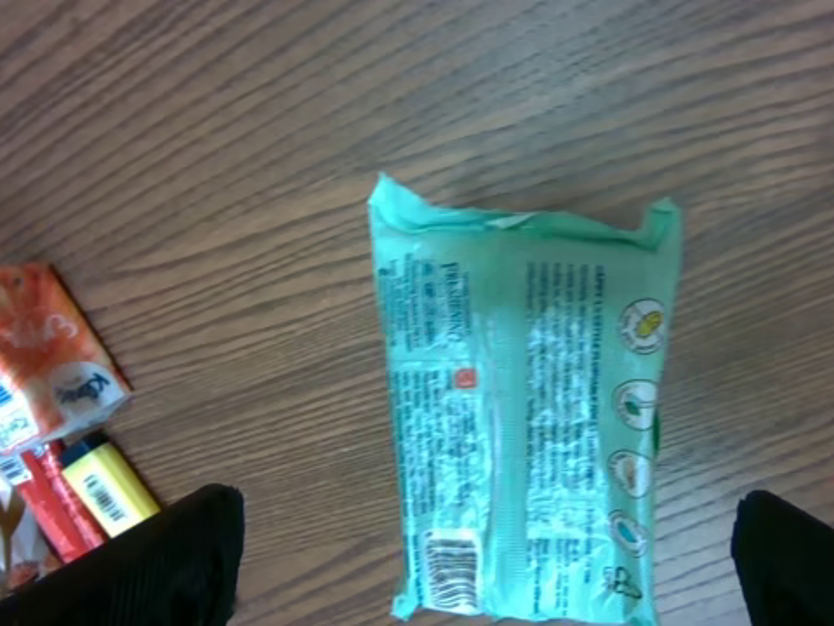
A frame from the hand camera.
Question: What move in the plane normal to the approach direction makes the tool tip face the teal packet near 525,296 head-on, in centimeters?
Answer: Move 0.8 cm to the right and 2.0 cm up to align with the teal packet near 525,296.

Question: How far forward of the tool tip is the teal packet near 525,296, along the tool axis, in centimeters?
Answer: It's 4.9 cm.

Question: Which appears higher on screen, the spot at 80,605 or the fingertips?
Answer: In the picture, the fingertips appear higher than the spot at 80,605.

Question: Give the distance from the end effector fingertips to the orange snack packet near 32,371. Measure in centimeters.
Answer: Estimated at 23.4 cm.

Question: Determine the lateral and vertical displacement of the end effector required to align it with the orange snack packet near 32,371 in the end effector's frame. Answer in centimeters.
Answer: The in-plane displacement from the gripper axis to the orange snack packet near 32,371 amounts to 19.1 cm to the left and 4.7 cm down.

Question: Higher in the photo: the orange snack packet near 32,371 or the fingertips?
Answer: The orange snack packet near 32,371 is higher in the photo.

